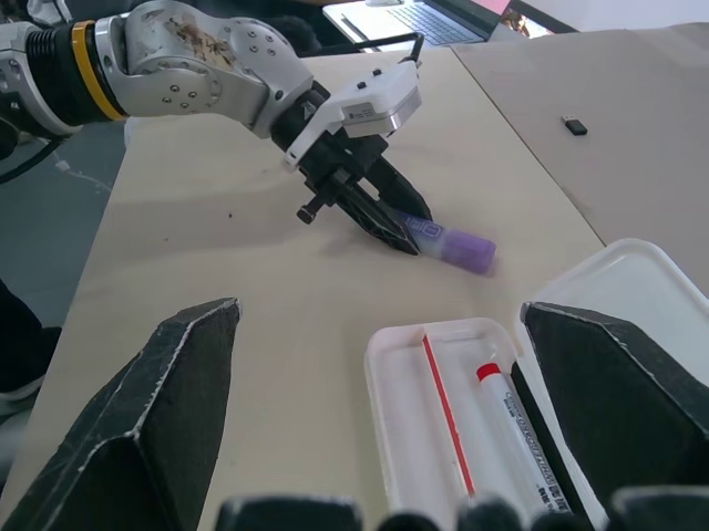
How far is pixel [430, 331] from where the picture was taken (cm)? Tell me briefly.

27.5 centimeters, roughly.

Checking: how far is pixel [458, 344] from my camera right now (cm)? Tell me briefly.

Approximately 27.0 centimeters.

In this image, which is closer: pixel [568, 289] or pixel [306, 75]? Answer in a sentence.

That's pixel [568, 289].

how about pixel [483, 17], is it farther than 230 centimeters from the camera
Return a boolean.

false

Give the depth of pixel [503, 427] relative to the camera. Use cm. Tell me briefly.

About 23.1 centimeters.

Compute the depth of pixel [610, 351] in camera coordinates. Use cm. Answer in a sentence.

It's 7.3 centimeters away.

